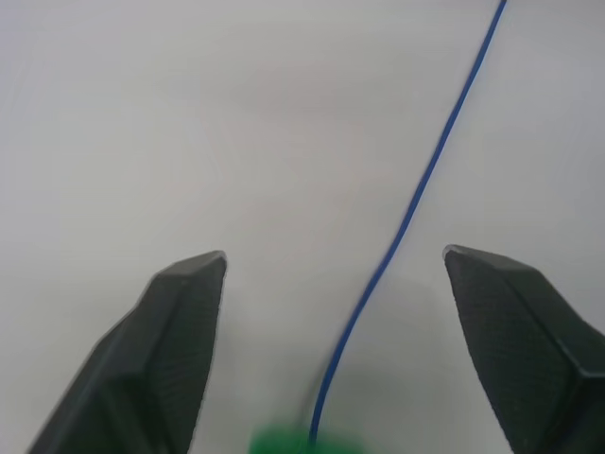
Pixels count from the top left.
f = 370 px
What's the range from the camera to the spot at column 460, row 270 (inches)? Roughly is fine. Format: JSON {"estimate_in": 4}
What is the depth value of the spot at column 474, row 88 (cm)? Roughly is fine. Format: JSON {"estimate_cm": 15}
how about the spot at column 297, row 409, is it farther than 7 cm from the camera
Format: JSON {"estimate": true}
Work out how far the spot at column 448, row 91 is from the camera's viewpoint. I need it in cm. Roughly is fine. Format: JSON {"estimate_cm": 15}
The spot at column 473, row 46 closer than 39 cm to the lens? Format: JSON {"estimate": true}
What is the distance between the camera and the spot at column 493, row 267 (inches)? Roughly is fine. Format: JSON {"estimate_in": 3}
